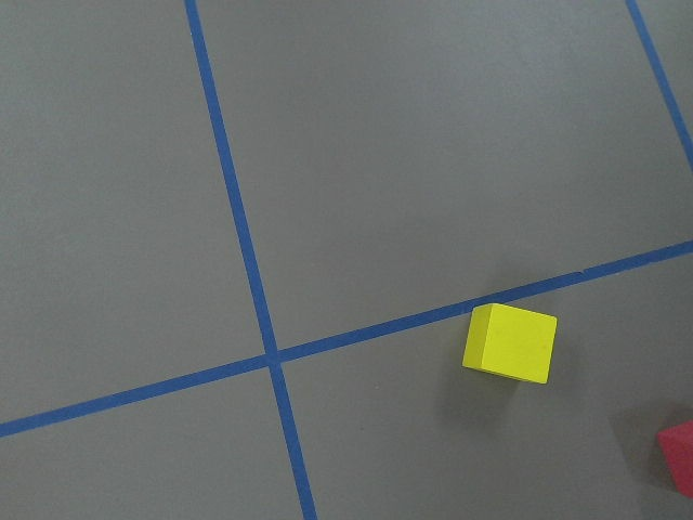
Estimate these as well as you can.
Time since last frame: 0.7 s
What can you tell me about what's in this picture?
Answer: A yellow block sits beside a blue line on a grey surface, with part of a red block showing at the right edge.
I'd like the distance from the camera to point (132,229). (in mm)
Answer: 415 mm.
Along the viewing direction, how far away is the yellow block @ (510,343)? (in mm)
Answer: 364 mm.
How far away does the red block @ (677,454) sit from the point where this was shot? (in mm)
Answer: 389 mm.
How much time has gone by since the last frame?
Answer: It has been 0.7 seconds since the last frame.
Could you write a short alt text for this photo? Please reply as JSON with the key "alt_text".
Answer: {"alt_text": "A yellow block and part of a red block on a grey surface marked with blue lines"}
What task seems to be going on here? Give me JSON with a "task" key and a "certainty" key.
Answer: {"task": "possibly picking up or moving coloured blocks on a surface marked with lines", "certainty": "low"}
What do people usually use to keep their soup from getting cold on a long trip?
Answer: An insulated flask
